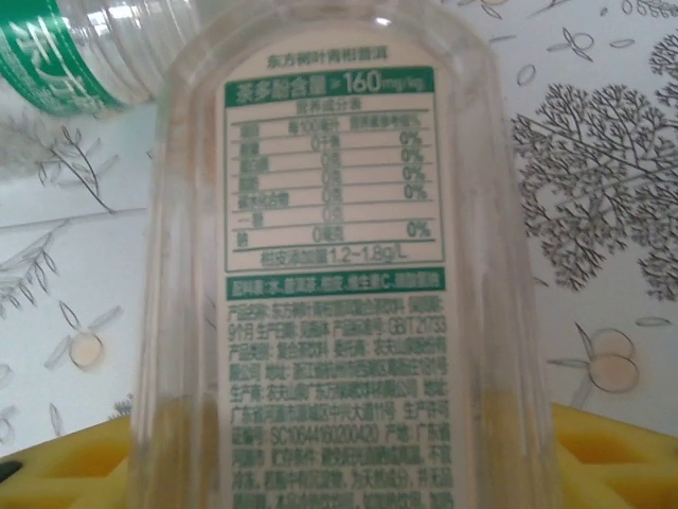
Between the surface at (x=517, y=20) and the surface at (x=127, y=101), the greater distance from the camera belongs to the surface at (x=517, y=20).
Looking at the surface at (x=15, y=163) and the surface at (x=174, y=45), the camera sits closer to the surface at (x=174, y=45).
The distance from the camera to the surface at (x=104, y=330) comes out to 11.1 cm.
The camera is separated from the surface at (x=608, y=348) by 9.9 cm.
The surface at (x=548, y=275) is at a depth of 10.4 cm.
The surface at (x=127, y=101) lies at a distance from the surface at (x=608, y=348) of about 13.3 cm.
